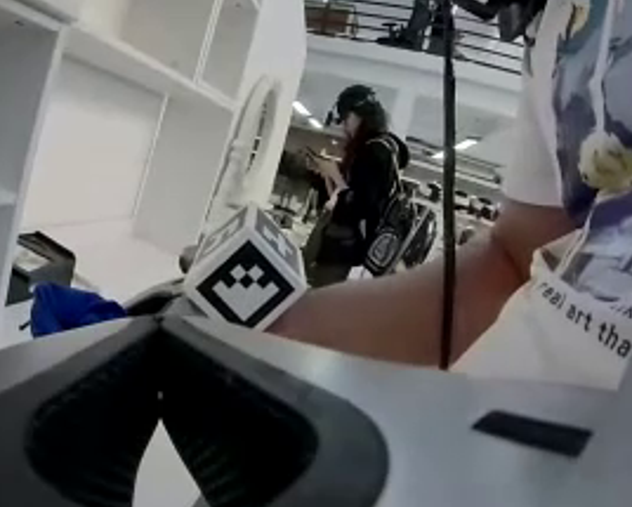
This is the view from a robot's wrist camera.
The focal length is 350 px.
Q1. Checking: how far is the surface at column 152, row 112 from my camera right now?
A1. 36 inches

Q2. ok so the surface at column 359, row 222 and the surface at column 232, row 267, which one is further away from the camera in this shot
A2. The surface at column 359, row 222

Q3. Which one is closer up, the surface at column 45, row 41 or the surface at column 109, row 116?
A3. The surface at column 45, row 41

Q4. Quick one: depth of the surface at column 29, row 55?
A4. 12 inches

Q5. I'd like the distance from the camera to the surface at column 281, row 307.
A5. 11 inches

